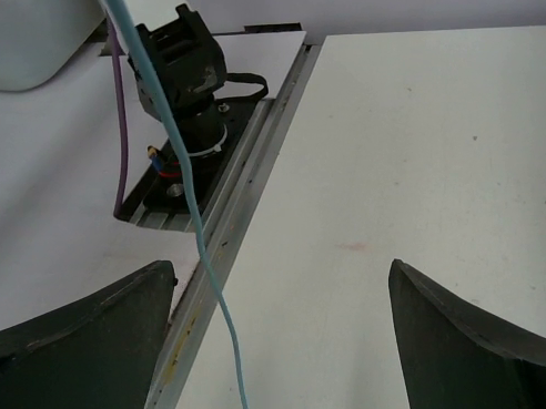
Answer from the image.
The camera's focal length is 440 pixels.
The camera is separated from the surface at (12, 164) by 59.4 cm.
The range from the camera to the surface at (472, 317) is 9.2 cm.
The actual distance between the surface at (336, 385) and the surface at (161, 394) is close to 13.0 cm.
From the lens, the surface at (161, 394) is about 31.9 cm away.
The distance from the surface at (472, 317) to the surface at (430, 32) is 62.4 cm.
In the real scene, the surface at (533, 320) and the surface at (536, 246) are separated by 7.1 cm, point to point.
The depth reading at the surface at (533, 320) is 29.7 cm.
